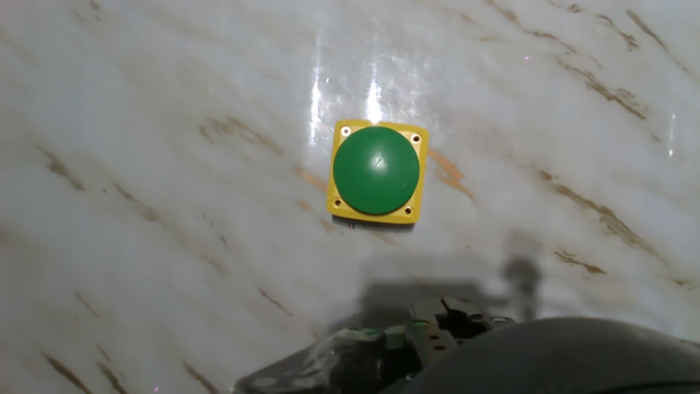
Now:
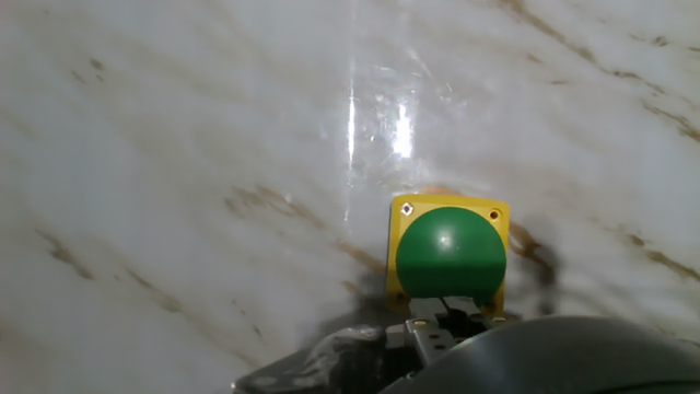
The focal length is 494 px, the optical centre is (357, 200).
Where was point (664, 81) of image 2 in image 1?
[576, 42]
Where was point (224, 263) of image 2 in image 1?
[197, 181]
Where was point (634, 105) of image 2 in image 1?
[549, 61]
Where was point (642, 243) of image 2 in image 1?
[550, 177]
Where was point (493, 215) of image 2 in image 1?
[416, 138]
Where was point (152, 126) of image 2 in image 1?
[139, 61]
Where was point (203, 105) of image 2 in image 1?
[184, 45]
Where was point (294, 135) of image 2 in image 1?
[261, 74]
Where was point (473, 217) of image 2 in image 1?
[396, 136]
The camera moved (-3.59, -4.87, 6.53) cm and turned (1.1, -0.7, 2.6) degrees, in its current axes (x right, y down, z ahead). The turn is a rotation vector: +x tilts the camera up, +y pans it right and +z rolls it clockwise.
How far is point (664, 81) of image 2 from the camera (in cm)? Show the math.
Match in image 1: (576, 42)
Lens distortion: small
Without the rotation = (576, 42) rotated by (-1.1, 0.7, -2.6) degrees = (575, 42)
Shift in x = 575 - 664 = -89 px
Pixels from centre = 575 - 357 = 218 px
Depth = (focal length × move right - pixels from centre × move ahead) / shift = (494 × (-3.59) - 218 × 6.53) / (-89) = (-1773.46 - 1423.54) / (-89) = -3197 / (-89) = 35.9 cm
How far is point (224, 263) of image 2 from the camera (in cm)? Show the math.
Match in image 1: (197, 181)
Lens distortion: small
Without the rotation = (197, 181) rotated by (-1.1, 0.7, -2.6) degrees = (203, 198)
Shift in y = 198 - 263 = -65 px
Pixels from centre = 198 - 200 = -2 px
Depth = (focal length × move down - pixels from centre × move ahead) / shift = (494 × (-4.87) - (-2) × 6.53) / (-65) = (-2405.78 - (-13.06)) / (-65) = -2392.72 / (-65) = 36.8 cm
